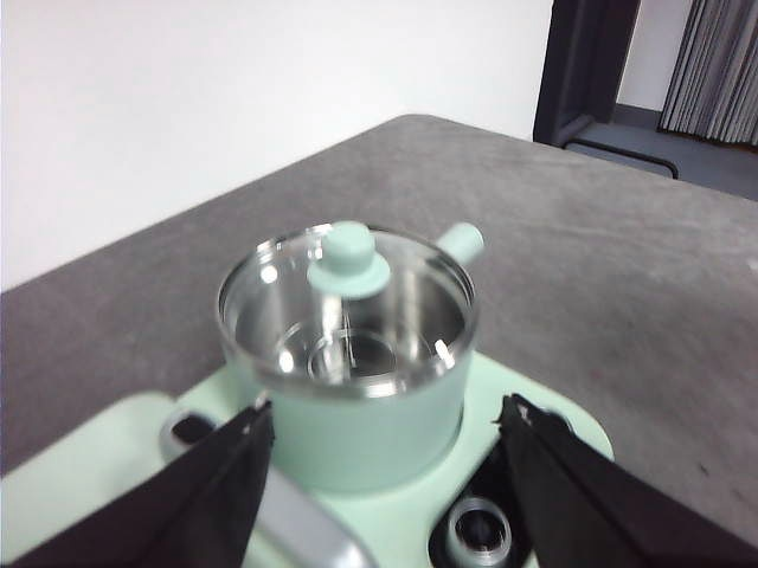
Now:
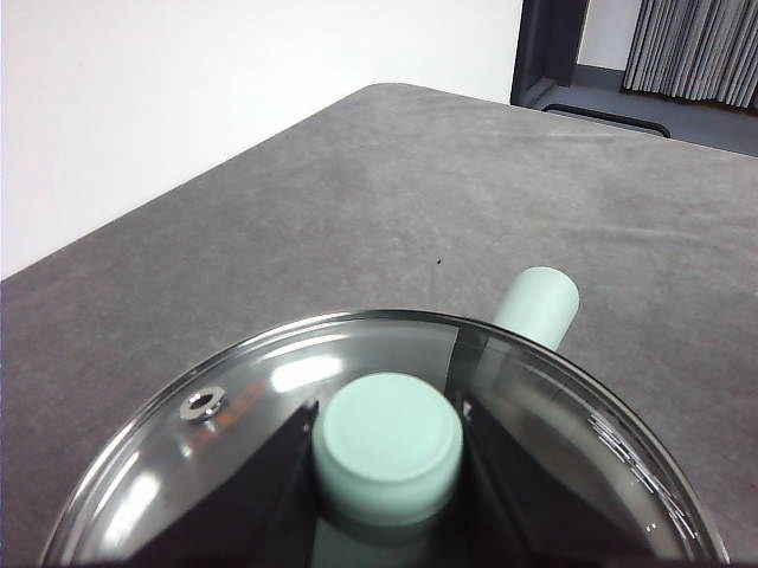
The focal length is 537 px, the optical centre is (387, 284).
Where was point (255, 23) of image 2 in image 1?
[317, 68]
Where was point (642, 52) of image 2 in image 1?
[679, 95]
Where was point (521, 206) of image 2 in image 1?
[497, 208]
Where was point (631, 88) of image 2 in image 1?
[668, 128]
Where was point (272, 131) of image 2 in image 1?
[323, 146]
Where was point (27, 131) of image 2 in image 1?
[166, 135]
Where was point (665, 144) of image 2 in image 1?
[623, 172]
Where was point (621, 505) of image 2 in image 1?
[454, 303]
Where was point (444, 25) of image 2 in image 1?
[469, 69]
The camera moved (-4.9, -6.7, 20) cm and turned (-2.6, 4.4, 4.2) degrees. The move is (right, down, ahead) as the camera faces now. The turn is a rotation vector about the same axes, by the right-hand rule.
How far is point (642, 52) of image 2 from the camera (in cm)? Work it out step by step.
In image 1: (679, 95)
Lens distortion: small
Without the rotation = (679, 95) rotated by (2.6, -4.4, -4.2) degrees = (617, 56)
Shift in x = 617 - 642 = -25 px
Pixels from centre = 617 - 387 = 230 px
Depth = (focal length * move right - pixels from centre * move ahead) / shift = (537 * (-4.9) - 230 * 20) / (-25) = (-2631.3 - 4600) / (-25) = -7231.3 / (-25) = 289.3 cm
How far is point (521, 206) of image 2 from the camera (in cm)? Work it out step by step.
In image 1: (497, 208)
Lens distortion: small
Without the rotation = (497, 208) rotated by (2.6, -4.4, -4.2) degrees = (449, 178)
Shift in x = 449 - 521 = -72 px
Pixels from centre = 449 - 387 = 62 px
Depth = (focal length * move right - pixels from centre * move ahead) / shift = (537 * (-4.9) - 62 * 20) / (-72) = (-2631.3 - 1240) / (-72) = -3871.3 / (-72) = 53.8 cm
